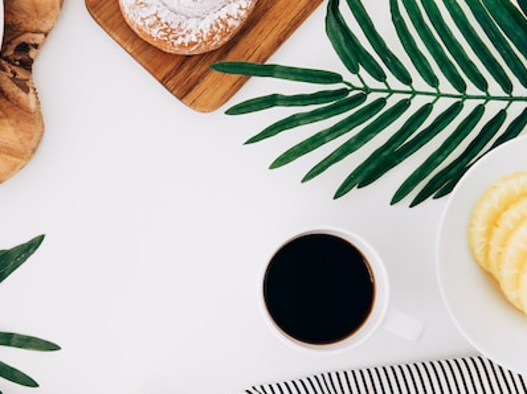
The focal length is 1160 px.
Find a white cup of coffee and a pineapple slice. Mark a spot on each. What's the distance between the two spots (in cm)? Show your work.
White cup of coffee: at (331, 291), depth ~ 78.6 cm
Pineapple slice: at (499, 205), depth ~ 74.6 cm
Gap across the image ~ 11.7 cm
Depth gap = 78.6 - 74.6 = 4.0 cm
Distance = sqrt(gap across the image**2 + depth gap**2) = sqrt(11.7**2 + 4.0**2) = 12.4 cm
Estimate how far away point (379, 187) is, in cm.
81.9
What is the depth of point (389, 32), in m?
0.81
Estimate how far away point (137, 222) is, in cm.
82.4
